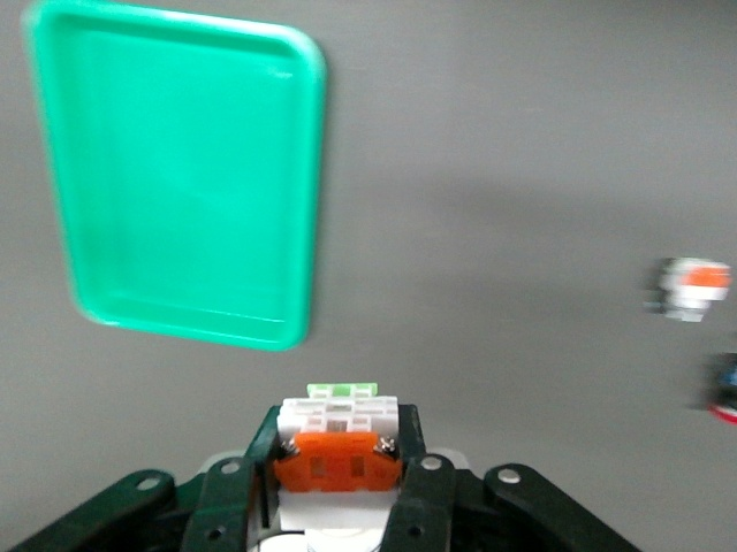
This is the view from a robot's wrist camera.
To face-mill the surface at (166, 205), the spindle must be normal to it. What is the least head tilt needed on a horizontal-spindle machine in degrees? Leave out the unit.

90

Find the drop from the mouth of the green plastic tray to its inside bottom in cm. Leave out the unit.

2.8

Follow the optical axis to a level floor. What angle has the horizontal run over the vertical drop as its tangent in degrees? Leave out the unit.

24

